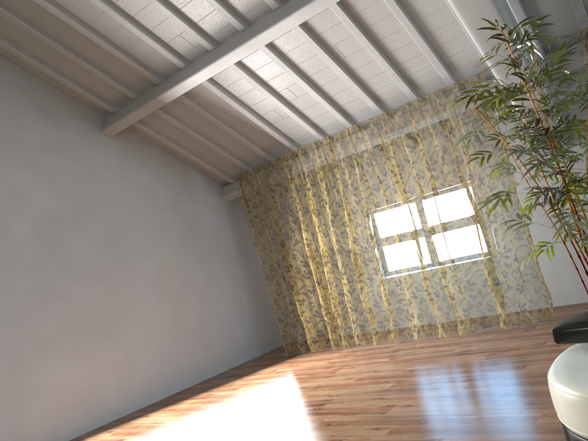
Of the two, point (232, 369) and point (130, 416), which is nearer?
point (130, 416)

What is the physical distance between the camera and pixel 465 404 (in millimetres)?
3256

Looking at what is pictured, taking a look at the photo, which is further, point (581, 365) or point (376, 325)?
point (376, 325)

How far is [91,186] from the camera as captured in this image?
19.3 feet

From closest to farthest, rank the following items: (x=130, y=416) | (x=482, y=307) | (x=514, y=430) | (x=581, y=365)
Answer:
(x=581, y=365) → (x=514, y=430) → (x=130, y=416) → (x=482, y=307)

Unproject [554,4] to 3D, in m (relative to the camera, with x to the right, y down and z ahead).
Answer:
(2.32, -1.92, 4.53)

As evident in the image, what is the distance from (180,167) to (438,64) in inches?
145

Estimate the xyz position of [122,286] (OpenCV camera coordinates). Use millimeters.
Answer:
(-1980, 757, 5863)

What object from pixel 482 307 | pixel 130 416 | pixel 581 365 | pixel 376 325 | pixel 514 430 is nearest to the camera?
pixel 581 365

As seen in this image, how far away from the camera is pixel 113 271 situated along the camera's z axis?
5830 millimetres

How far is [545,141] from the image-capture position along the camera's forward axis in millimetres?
3766

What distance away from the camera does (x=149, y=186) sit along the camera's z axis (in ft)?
21.4

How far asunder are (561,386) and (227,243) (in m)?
5.69

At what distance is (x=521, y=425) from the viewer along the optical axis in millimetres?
2725

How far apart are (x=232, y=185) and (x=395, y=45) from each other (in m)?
3.31

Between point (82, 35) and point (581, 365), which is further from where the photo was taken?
point (82, 35)

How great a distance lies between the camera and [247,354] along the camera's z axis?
282 inches

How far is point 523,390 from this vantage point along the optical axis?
3.25 meters

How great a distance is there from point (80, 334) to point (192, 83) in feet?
9.42

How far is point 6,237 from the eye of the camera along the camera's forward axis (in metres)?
4.99

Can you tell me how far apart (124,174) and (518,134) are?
4.51 metres

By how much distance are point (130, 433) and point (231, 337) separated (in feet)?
8.09

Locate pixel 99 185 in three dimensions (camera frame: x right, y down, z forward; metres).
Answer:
(-2.28, -0.41, 5.96)
